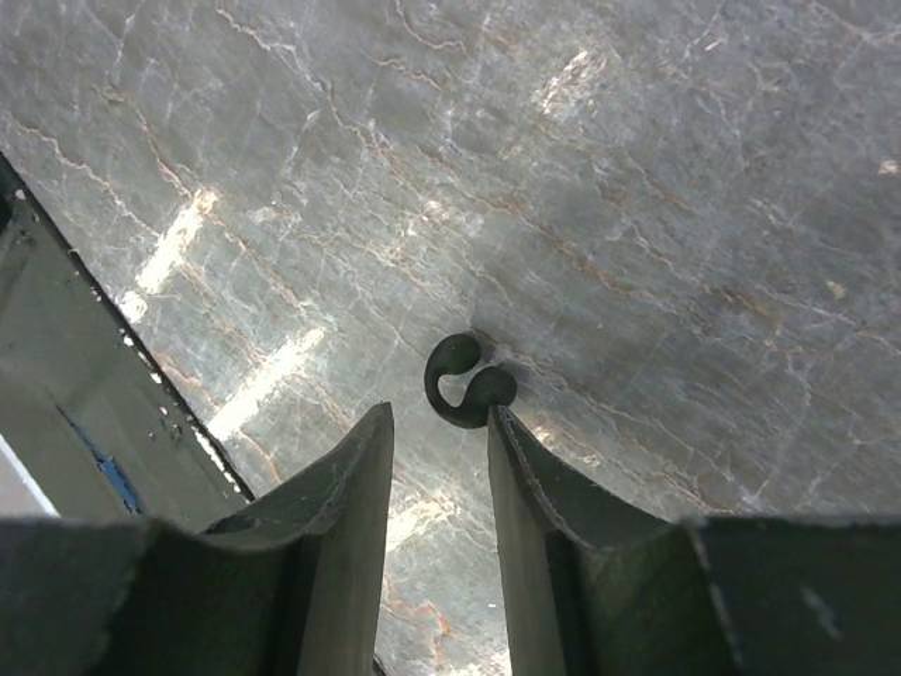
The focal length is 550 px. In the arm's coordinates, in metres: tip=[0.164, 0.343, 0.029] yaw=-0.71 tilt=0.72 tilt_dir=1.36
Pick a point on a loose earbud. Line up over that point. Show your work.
Loose earbud: pixel (468, 385)
Going straight down, the gripper lands at: (460, 398)
Offset right in the picture ≈ 0.001 m
Offset up in the picture ≈ 0.003 m
Picture right, in the arm's axes = (cos(yaw), sin(yaw)) = (cos(-0.71), sin(-0.71)) = (0.758, -0.652)
Picture up, in the arm's axes = (-sin(yaw), cos(yaw)) = (0.652, 0.758)
Move = offset right × picture right + offset up × picture up = 0.001 × (0.758, -0.652) + 0.003 × (0.652, 0.758) = (0.003, 0.002) m
Goal = tip + move = (0.164, 0.343) + (0.003, 0.002) = (0.167, 0.345) m
Distance to move = √(0.003² + 0.002²) = 0.004 m
Already lined up (within 0.02 m)? 0.004 < 0.02, so yes
